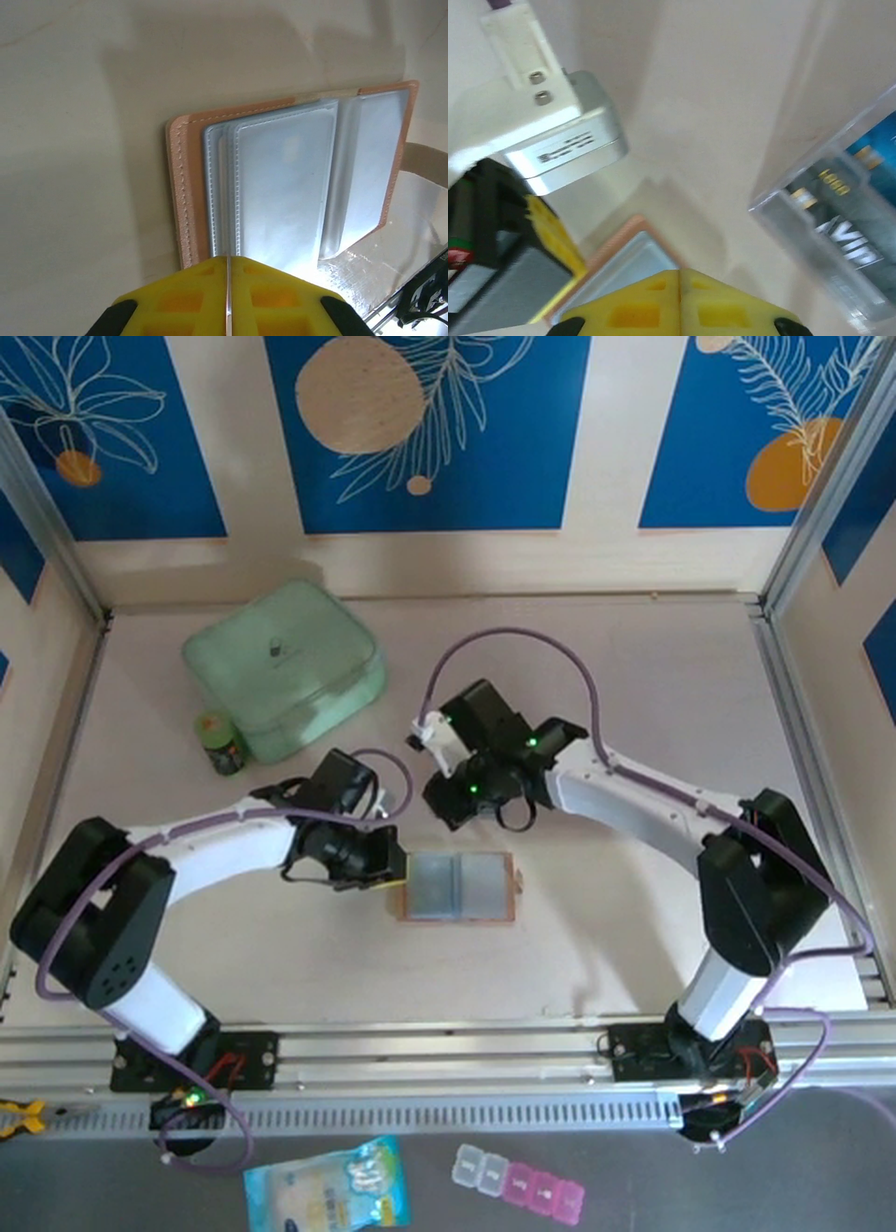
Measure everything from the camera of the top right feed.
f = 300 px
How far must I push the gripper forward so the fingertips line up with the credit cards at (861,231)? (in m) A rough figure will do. 0.06 meters
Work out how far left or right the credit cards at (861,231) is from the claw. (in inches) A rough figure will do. 4 inches right
